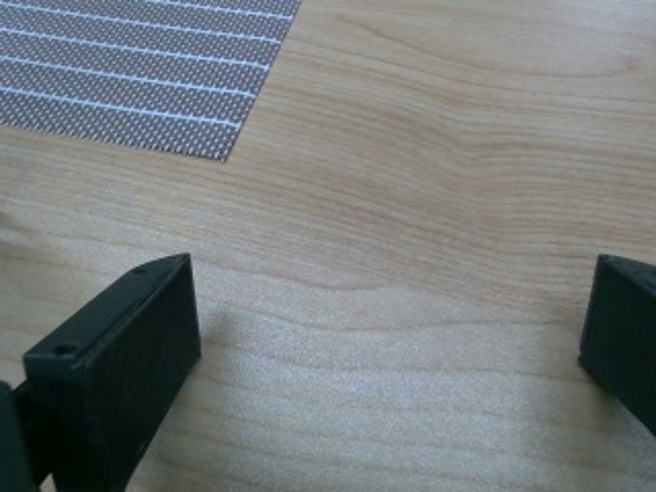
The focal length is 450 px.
Seen from the camera, pixel x=534, y=46 lies at a depth of 0.14 m.
Given pixel x=249, y=388 and pixel x=521, y=167, the farther one from the lens is pixel x=521, y=167.
From the look of it, pixel x=589, y=394 is 0.09 m from the camera.
The segment joining pixel x=255, y=70 and pixel x=589, y=394 has a length of 0.13 m.
